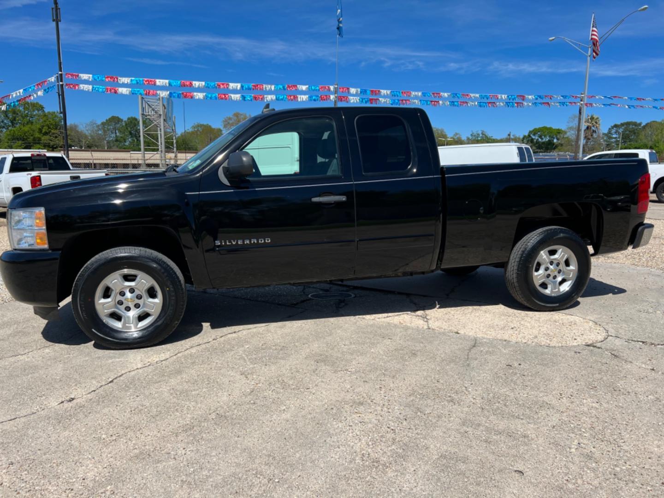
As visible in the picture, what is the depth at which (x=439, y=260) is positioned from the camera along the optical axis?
456cm

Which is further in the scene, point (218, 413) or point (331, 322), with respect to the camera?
point (331, 322)

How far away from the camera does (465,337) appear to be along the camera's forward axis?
4.12 m

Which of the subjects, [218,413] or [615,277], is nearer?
[218,413]

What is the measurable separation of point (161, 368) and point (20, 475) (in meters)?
1.27

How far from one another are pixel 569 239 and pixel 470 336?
147 cm

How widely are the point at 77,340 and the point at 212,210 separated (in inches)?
67.0

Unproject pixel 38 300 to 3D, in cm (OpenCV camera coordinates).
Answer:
(-230, 41, 383)

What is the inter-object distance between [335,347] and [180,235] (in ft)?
5.04

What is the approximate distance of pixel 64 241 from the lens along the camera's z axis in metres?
3.77

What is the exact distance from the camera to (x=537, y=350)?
3.84m

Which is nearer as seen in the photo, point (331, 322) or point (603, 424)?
point (603, 424)

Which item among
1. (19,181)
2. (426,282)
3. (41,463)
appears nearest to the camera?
(41,463)

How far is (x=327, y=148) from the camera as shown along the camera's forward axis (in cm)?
426

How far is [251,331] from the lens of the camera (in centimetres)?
434

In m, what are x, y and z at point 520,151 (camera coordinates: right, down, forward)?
(5.55, -2.86, 14.39)

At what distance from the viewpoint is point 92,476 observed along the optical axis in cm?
237

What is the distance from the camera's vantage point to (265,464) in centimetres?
245

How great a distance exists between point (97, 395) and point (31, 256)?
1.31m

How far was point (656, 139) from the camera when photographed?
256 feet

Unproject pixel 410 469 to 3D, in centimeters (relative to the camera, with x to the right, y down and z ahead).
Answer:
(39, 108, 240)

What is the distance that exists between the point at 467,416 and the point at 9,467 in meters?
2.45

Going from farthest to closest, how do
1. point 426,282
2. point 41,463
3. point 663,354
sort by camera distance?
point 426,282 → point 663,354 → point 41,463
